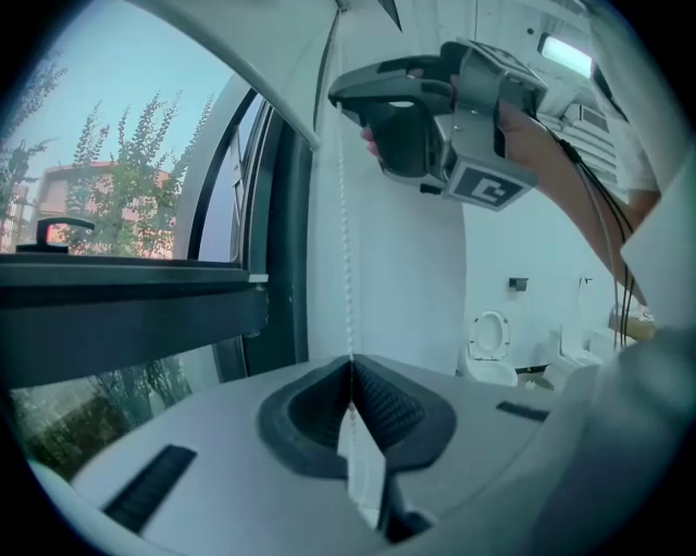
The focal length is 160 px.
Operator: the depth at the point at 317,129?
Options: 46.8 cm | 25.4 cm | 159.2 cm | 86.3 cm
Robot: 25.4 cm
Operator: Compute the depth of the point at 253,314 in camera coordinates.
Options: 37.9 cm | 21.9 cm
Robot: 21.9 cm
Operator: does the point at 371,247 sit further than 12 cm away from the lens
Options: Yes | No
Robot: Yes
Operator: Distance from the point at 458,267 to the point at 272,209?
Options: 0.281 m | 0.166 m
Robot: 0.281 m
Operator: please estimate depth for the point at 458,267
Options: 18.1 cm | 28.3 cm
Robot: 18.1 cm
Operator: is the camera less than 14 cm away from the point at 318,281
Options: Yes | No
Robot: No
